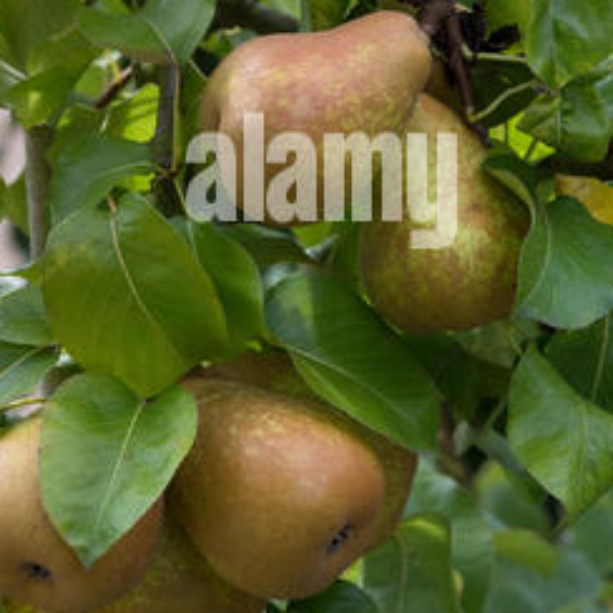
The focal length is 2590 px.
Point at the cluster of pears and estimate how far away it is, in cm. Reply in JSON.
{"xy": [207, 523], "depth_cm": 81.4}
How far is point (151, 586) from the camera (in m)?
0.833
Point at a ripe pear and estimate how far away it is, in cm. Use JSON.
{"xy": [280, 488], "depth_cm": 80.1}
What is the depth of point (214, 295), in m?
0.812
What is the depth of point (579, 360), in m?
0.888
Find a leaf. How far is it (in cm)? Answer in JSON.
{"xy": [129, 297], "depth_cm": 80.9}
